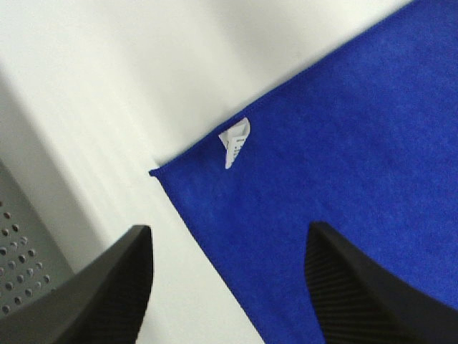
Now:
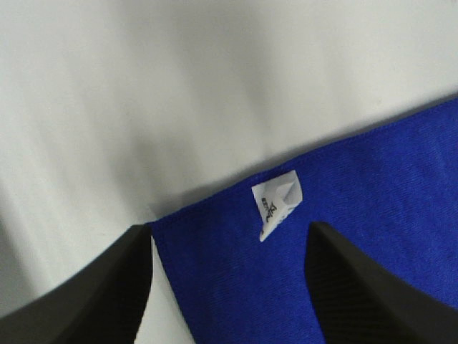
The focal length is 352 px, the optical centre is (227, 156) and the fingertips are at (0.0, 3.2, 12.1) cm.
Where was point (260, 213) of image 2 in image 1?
[227, 151]
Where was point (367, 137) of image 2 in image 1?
[294, 82]
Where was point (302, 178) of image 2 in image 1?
[252, 121]
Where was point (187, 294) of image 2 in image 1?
[191, 220]
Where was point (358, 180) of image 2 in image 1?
[296, 116]
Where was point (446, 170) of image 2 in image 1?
[364, 94]
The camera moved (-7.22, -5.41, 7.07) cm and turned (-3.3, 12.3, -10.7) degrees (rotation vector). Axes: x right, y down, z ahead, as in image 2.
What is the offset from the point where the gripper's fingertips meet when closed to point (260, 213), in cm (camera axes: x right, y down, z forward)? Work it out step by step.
In image 1: (227, 151)
Lens distortion: small
Corrected for the turn = (227, 151) rotated by (3.3, -12.3, 10.7) degrees = (153, 123)
Disparity in x = 153 - 260 = -107 px
Pixels from centre = 153 - 227 = -74 px
Depth = (focal length · move right - pixels from centre · move ahead) / disparity = (352 · (-7.22) - (-74) · 7.07) / (-107) = (-2541.44 - (-523.18)) / (-107) = -2018.26 / (-107) = 18.9 cm
Right of the camera = (x - centre x) · depth / focal length = (260 - 227) · 18.9 / 352 = 1.8 cm
Down from the camera = (y - centre y) · depth / focal length = (213 - 156) · 18.9 / 352 = 3.1 cm
From the fingertips = (right, down, depth) - fingertips = (1.8, 3.1, 18.9) - (0.0, 3.2, 12.1) = (1.8, -0.1, 6.8) cm
If I closed now, would that point be between the fingertips? no
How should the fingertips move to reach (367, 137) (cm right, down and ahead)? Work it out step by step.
In image 1: (294, 82)
Lens distortion: small
Corrected for the turn = (294, 82) rotated by (3.3, -12.3, 10.7) degrees = (233, 69)
Disparity in x = 233 - 367 = -134 px
Pixels from centre = 233 - 227 = 6 px
Depth = (focal length · move right - pixels from centre · move ahead) / disparity = (352 · (-7.22) - 6 · 7.07) / (-134) = (-2541.44 - 42.42) / (-134) = -2583.86 / (-134) = 19.3 cm
Right of the camera = (x - centre x) · depth / focal length = (367 - 227) · 19.3 / 352 = 7.7 cm
Down from the camera = (y - centre y) · depth / focal length = (137 - 156) · 19.3 / 352 = -1.0 cm
From the fingertips = (right, down, depth) - fingertips = (7.7, -1.0, 19.3) - (0.0, 3.2, 12.1) = (7.7, -4.2, 7.2) cm
If I closed now, would that point be between the fingertips? no
